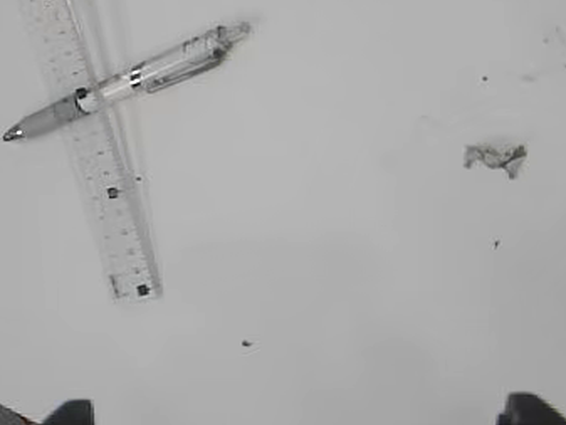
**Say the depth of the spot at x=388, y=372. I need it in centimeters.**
34.9 cm from the camera.

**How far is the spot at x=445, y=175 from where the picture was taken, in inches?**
Around 13.2 in.

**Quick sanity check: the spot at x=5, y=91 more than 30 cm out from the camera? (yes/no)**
Yes

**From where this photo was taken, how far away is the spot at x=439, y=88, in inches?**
Somewhere near 13.2 in.

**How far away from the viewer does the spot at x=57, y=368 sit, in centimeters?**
Estimated at 43.2 cm.

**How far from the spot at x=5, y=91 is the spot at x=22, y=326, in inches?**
The distance is about 4.9 in.

